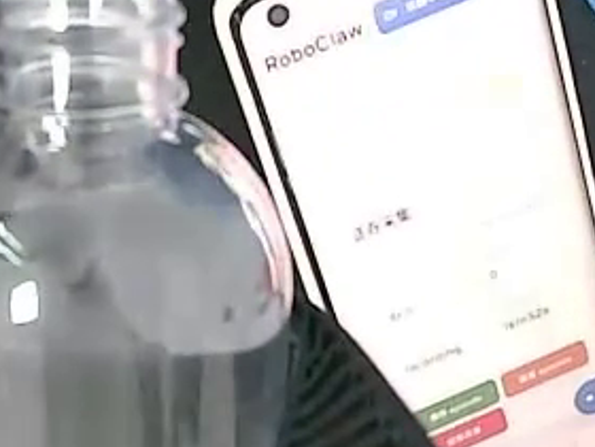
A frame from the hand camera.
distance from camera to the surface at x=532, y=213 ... 0.251 m.
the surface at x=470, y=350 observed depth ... 0.260 m.
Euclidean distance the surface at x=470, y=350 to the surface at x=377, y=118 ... 0.069 m.
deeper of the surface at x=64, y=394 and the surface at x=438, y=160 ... The surface at x=438, y=160.
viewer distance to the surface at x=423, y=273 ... 0.249 m.
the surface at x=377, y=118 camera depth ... 0.231 m.
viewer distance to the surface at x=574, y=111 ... 0.248 m.
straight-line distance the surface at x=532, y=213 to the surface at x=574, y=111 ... 0.026 m.
